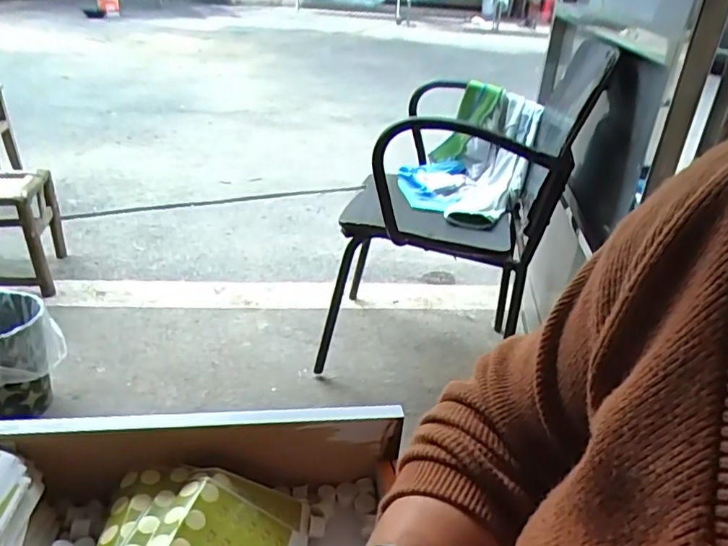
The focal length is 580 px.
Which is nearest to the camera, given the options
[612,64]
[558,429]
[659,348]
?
[659,348]

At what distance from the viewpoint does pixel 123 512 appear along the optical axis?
1.315ft

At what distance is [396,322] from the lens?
1741mm

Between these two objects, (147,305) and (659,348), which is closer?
(659,348)

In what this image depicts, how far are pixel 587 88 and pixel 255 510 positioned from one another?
102.5 cm

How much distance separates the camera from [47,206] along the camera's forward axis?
5.584 ft

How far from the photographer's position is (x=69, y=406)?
4.361 ft

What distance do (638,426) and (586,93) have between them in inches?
41.50

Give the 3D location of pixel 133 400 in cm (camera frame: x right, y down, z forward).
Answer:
(-54.3, 30.0, 135.5)

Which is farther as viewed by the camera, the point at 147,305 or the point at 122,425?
the point at 147,305

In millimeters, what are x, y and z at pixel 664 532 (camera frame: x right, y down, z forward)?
(101, 87, 193)

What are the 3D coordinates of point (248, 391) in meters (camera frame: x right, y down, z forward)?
(-0.290, 0.295, 1.442)

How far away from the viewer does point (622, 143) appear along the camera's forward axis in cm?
129.2

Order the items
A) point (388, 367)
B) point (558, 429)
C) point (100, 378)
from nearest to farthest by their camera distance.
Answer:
1. point (558, 429)
2. point (100, 378)
3. point (388, 367)

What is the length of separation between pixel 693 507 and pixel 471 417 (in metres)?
0.17

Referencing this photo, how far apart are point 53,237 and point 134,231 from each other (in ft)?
1.02

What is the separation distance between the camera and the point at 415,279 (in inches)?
78.48

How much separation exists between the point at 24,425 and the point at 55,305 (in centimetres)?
140.0

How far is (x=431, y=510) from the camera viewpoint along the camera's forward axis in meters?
0.32

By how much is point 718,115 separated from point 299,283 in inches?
52.29

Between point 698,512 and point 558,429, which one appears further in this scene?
point 558,429

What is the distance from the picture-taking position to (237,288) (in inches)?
72.02

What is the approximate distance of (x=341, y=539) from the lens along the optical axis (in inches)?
17.42
